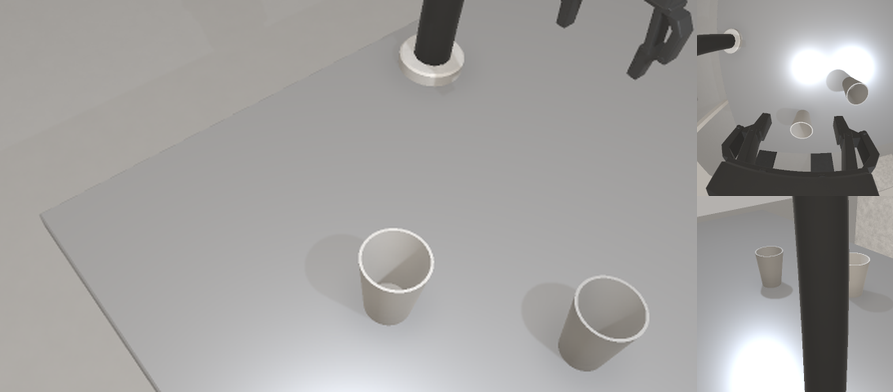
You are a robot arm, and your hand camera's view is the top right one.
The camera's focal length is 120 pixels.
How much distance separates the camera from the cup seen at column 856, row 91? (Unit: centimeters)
36.3 centimeters.

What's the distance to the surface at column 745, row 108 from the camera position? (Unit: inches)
Approximately 19.2 inches.

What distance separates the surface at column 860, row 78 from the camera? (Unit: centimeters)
Approximately 37.3 centimeters.

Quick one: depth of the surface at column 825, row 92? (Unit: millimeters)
I'd estimate 412 millimeters.

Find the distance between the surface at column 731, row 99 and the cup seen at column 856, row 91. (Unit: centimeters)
Just about 49.5 centimeters.

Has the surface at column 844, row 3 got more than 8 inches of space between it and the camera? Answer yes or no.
Yes

